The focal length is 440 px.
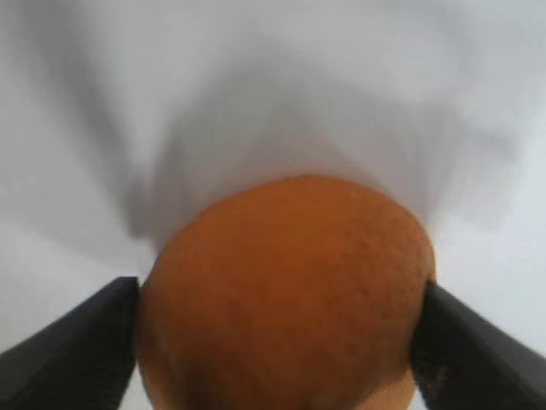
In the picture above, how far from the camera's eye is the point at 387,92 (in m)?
0.107

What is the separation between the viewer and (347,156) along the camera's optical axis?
116 millimetres

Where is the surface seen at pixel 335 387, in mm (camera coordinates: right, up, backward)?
(12, -38, -87)

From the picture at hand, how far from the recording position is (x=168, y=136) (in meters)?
0.118

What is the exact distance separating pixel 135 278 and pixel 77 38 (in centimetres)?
6.2

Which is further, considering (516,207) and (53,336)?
(516,207)

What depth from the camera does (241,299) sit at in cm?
9.3

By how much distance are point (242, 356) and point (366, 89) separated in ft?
0.222

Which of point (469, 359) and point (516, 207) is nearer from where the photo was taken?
point (469, 359)

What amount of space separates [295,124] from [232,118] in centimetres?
1.7

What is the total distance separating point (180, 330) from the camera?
3.79 inches

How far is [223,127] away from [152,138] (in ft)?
0.066

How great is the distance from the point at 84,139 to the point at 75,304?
0.062 m

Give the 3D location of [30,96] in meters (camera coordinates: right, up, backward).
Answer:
(-0.065, 0.026, -0.116)

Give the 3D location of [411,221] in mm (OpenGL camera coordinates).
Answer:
(37, -7, -119)

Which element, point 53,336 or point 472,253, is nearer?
point 53,336

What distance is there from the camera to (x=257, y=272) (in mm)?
96

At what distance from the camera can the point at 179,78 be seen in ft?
0.362

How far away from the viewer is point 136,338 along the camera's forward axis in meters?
0.111

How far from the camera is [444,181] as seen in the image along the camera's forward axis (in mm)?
117

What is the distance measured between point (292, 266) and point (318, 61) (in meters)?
0.049
